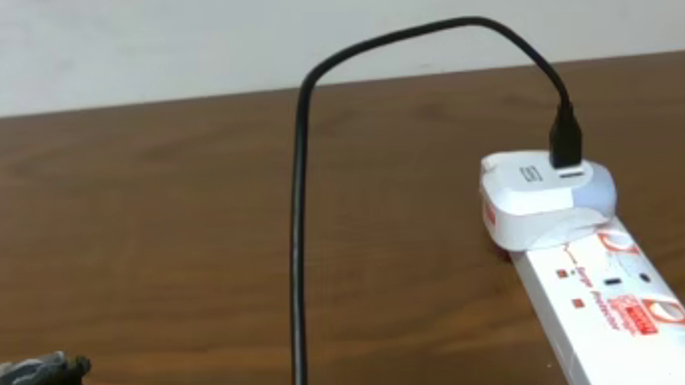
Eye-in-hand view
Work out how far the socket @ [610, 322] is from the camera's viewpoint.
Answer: I'd estimate 293 mm.
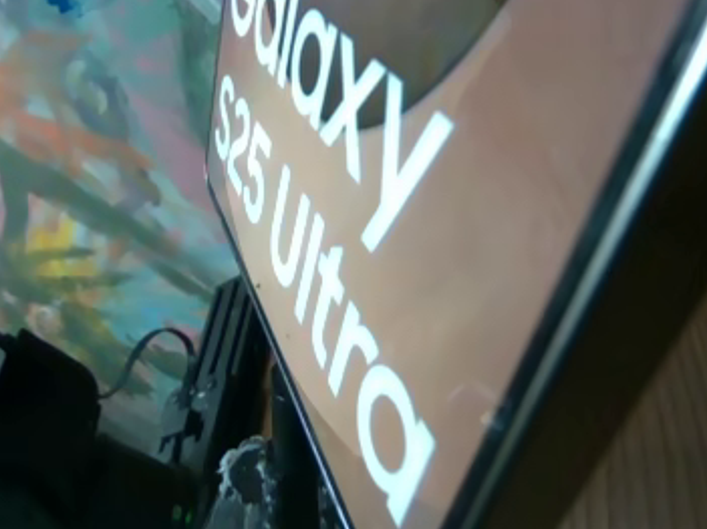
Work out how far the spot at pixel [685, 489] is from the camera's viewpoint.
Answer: I'd estimate 239 mm.
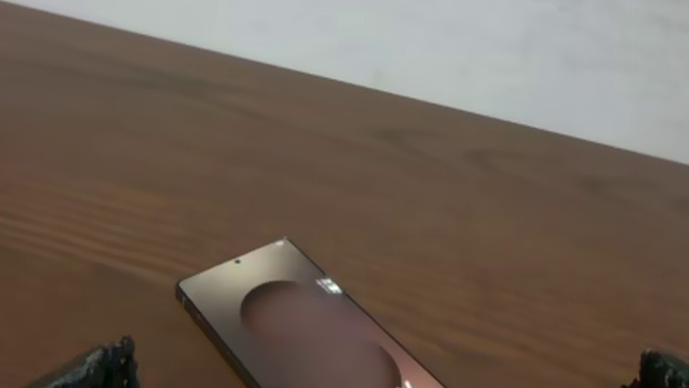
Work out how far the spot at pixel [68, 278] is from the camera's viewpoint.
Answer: I'd estimate 324 mm.
